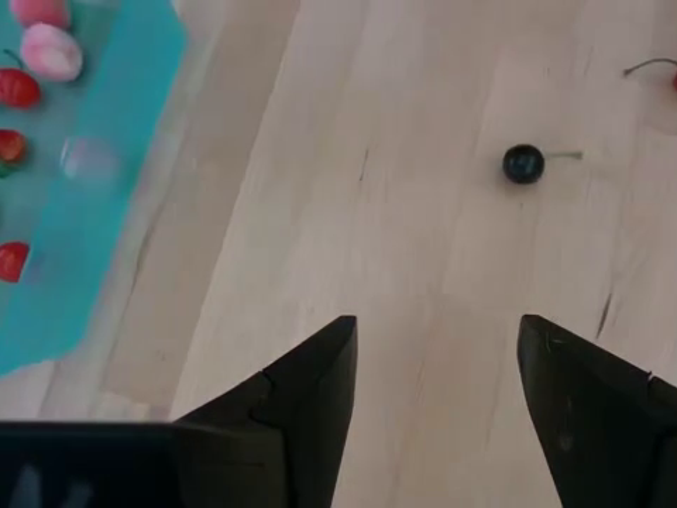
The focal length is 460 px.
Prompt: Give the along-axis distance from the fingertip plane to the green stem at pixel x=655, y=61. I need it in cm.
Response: Around 22.7 cm.

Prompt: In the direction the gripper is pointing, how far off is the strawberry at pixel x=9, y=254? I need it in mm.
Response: Around 159 mm.

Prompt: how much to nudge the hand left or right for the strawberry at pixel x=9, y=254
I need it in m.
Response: Left by 0.237 m.

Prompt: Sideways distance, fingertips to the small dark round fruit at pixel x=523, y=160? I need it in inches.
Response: Right by 2.9 in.

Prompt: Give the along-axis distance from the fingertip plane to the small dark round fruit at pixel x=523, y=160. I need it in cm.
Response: Around 18.3 cm.

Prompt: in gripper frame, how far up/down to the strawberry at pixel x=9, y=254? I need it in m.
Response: Down by 0.034 m.

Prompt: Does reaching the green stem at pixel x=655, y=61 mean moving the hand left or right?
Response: Right.

